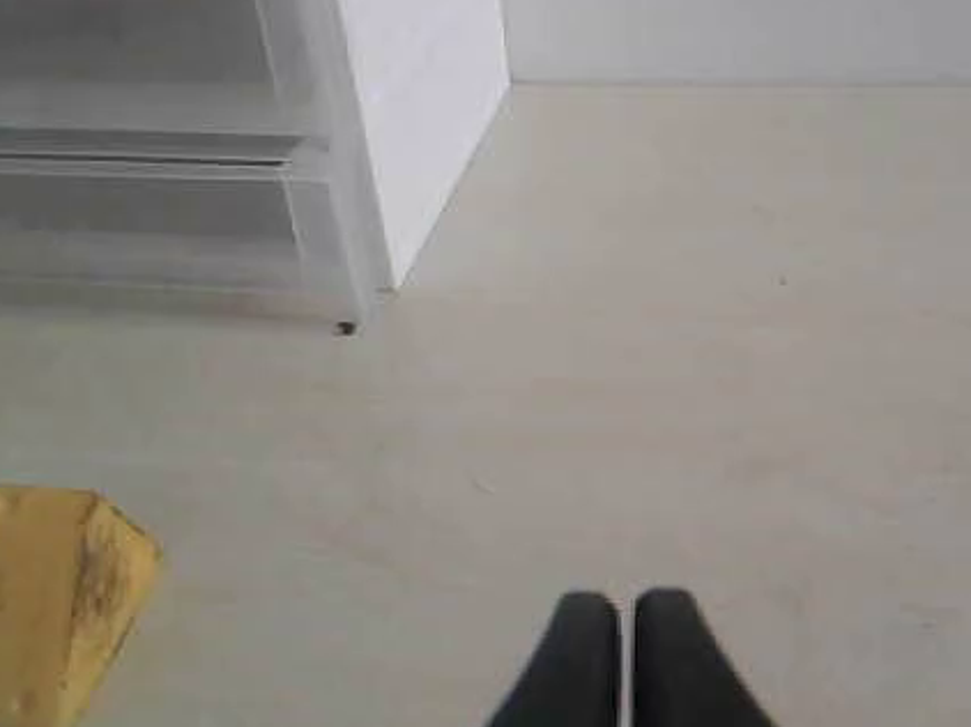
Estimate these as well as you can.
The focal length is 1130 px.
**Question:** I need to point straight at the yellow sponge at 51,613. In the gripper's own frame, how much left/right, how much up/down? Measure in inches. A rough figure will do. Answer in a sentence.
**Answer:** Aligning the claw with the yellow sponge at 51,613 in the gripper's own frame takes 6 in left and 4 in down.

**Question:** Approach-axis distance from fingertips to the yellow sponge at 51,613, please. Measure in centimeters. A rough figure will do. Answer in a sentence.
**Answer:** To be level with the yellow sponge at 51,613, the gripper must still advance 18 cm.

